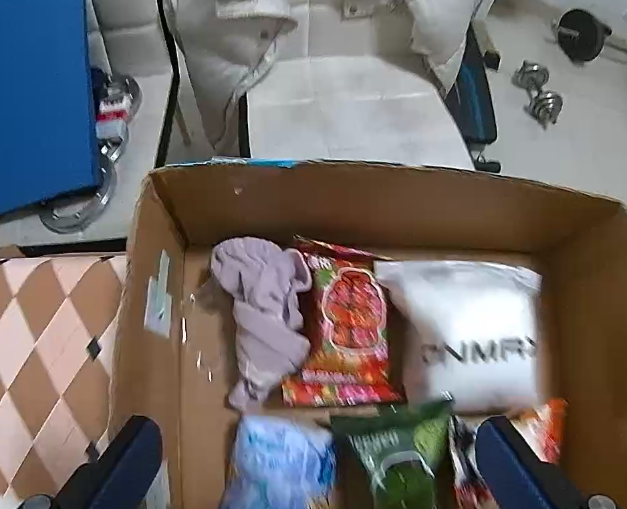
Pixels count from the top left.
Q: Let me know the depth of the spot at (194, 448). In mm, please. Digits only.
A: 257
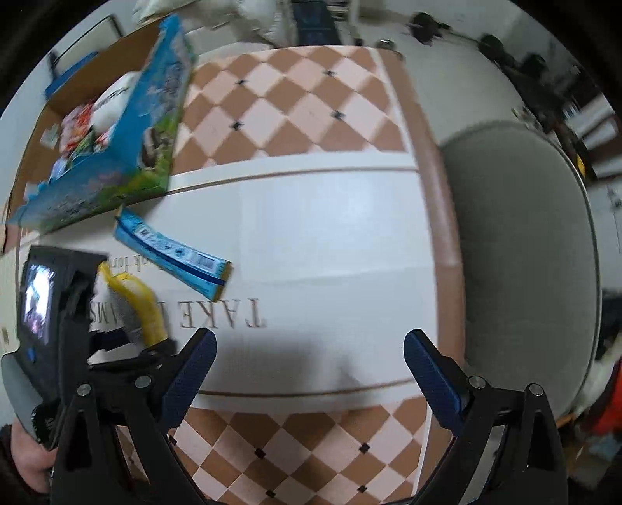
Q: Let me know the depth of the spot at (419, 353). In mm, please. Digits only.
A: 89
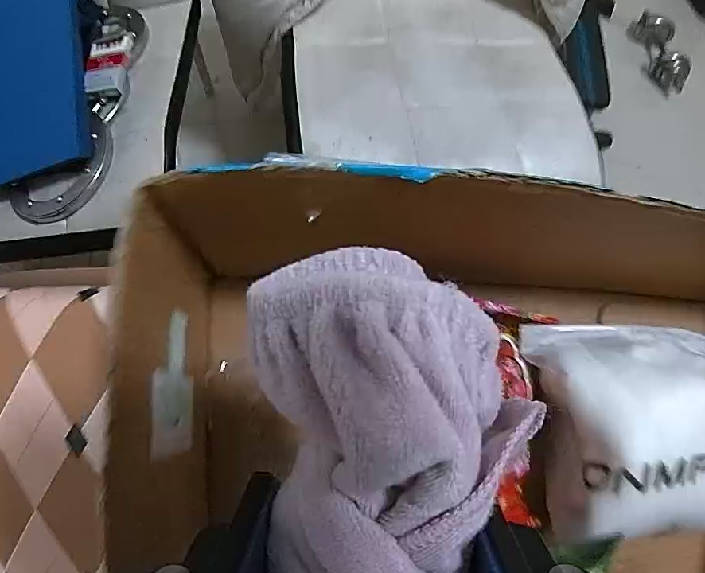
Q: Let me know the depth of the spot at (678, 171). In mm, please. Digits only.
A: 1126
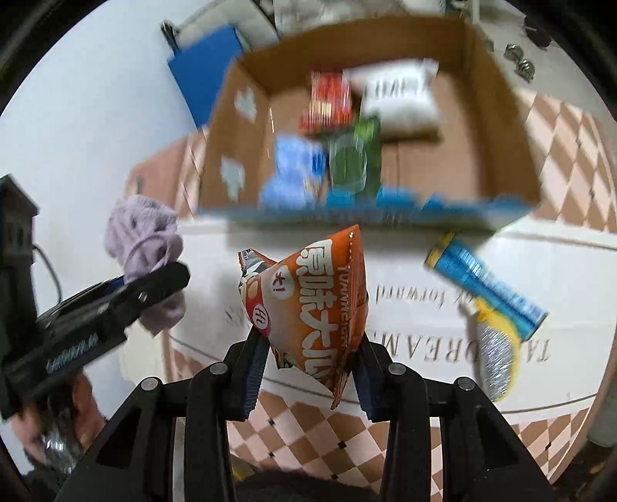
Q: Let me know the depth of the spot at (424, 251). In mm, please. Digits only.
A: 246
